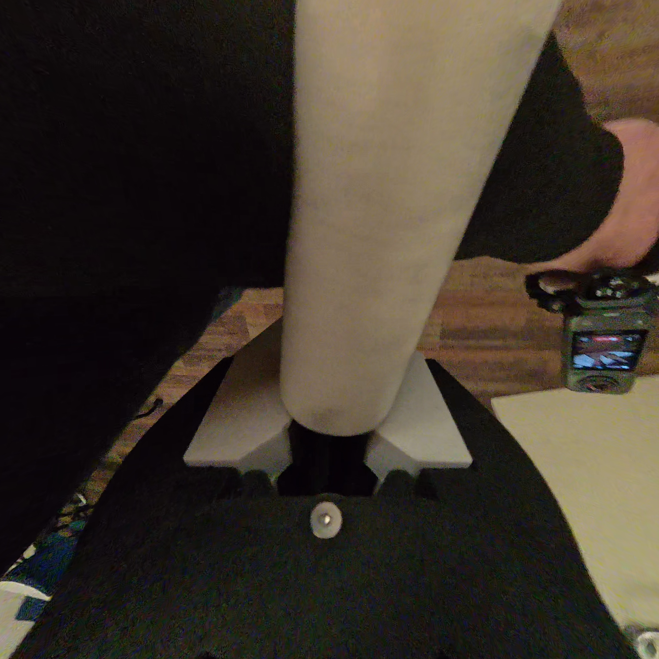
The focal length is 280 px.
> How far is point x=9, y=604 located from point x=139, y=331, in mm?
3323 mm
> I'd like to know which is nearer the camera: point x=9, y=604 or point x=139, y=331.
point x=139, y=331
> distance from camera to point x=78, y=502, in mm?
2618 mm
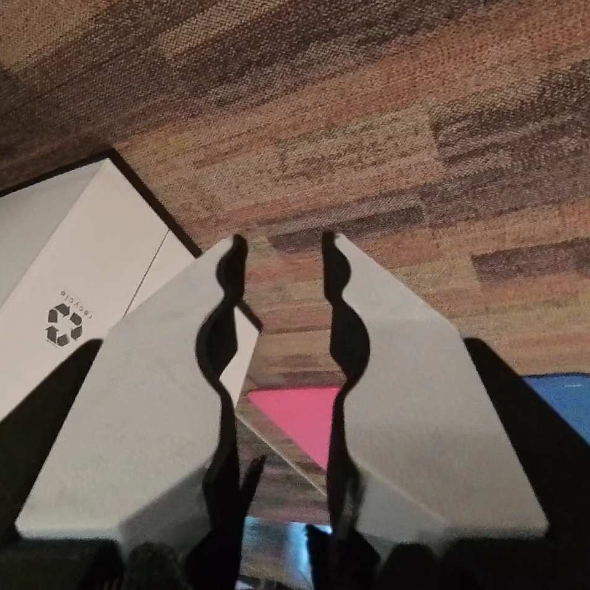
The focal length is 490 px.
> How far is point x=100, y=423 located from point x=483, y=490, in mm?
57 mm
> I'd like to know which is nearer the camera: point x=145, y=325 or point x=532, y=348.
point x=145, y=325
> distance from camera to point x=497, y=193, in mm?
1090 mm
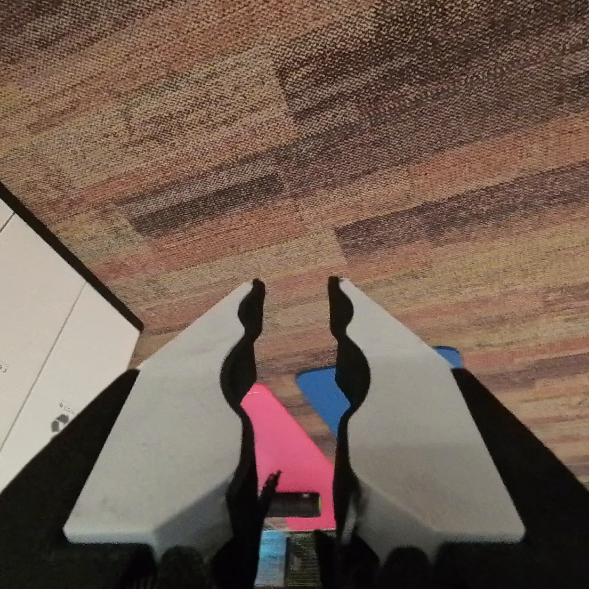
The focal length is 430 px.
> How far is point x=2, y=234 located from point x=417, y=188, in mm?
995 mm
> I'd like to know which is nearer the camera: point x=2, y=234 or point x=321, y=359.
point x=2, y=234
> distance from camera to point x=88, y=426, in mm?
79 mm
